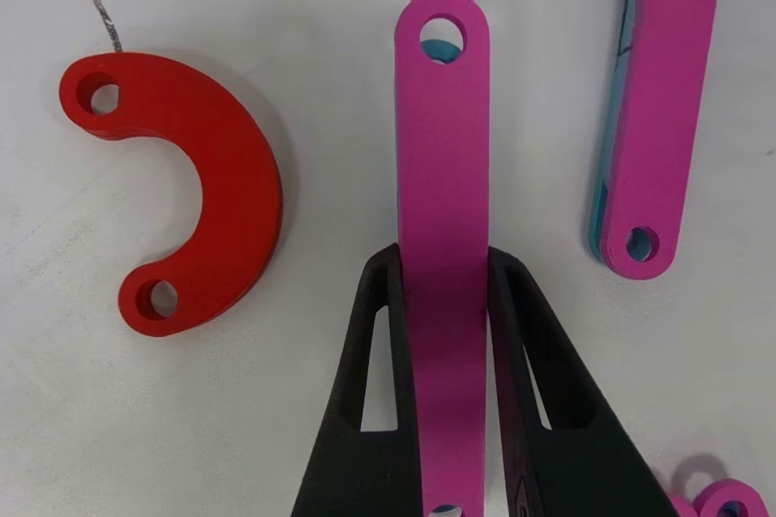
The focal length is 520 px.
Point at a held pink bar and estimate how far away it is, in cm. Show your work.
Pixel: (444, 242)
Edge pixels: (401, 259), (487, 259)
Span in the image = 487 - 401 = 86 px
Real span ~ 1.9 cm
Distance from the camera = focal length * real span / span in the image = 520 * 1.9 / 86 = 11.5 cm
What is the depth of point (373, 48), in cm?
13.8
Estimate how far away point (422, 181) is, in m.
0.114
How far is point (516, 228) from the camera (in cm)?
14.4
